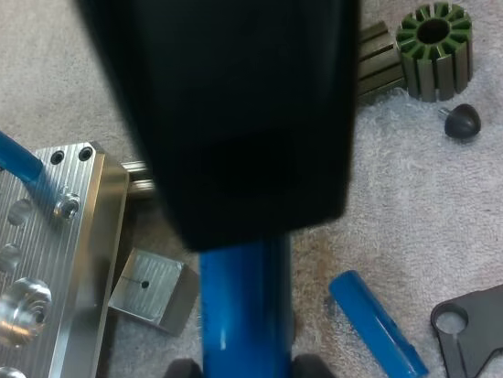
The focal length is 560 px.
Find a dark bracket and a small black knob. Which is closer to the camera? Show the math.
Dark bracket: pixel (468, 349), depth ≈ 26.5 cm
Small black knob: pixel (462, 122), depth ≈ 30.9 cm
Depths: 26.5 < 30.9
Answer: dark bracket
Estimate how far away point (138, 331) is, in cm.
35.4
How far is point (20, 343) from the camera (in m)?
0.315
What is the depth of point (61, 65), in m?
0.484
